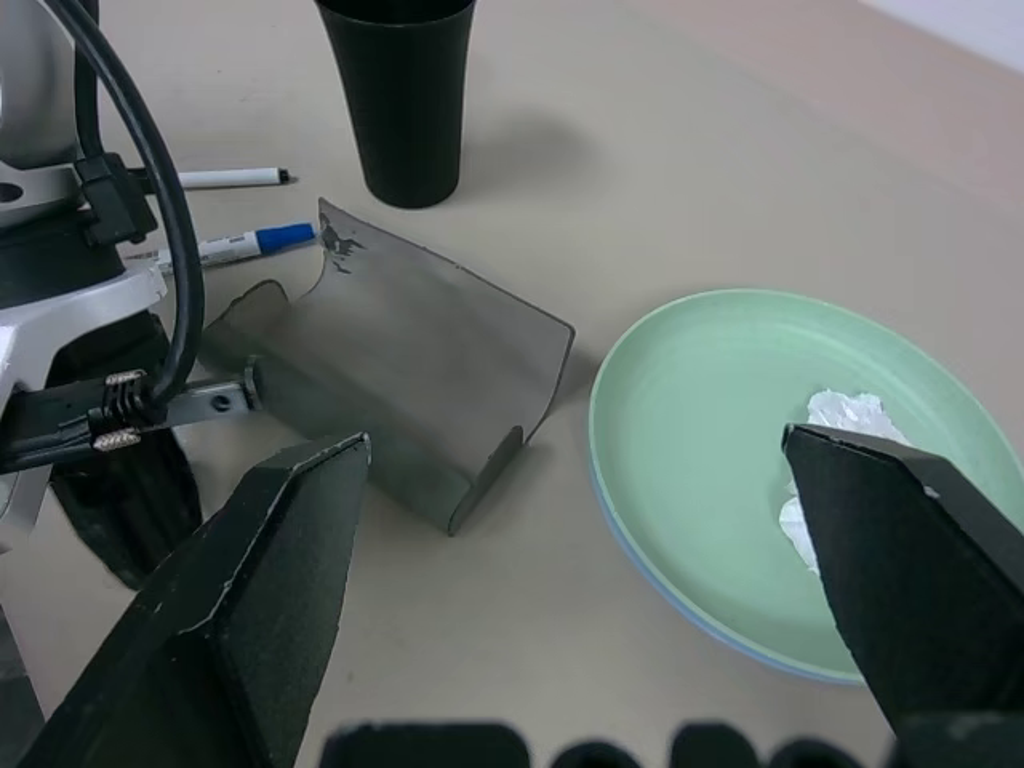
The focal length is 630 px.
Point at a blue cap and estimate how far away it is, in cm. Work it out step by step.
Location: (276, 239)
Endpoints: (258, 242), (314, 231)
Size in pixels = √((314 - 258)² + (242 - 231)²) = 57 px
True size ≈ 3.0 cm
Distance from the camera = focal length · true size / size in pixels = 630 · 3.0 / 57 = 33.2 cm
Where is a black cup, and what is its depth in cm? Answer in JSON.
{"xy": [400, 48], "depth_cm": 27.6}
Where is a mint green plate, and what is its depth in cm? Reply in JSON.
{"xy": [698, 391], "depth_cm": 29.7}
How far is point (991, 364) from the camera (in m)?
0.325
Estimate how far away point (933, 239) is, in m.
0.374
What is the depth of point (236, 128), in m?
0.386
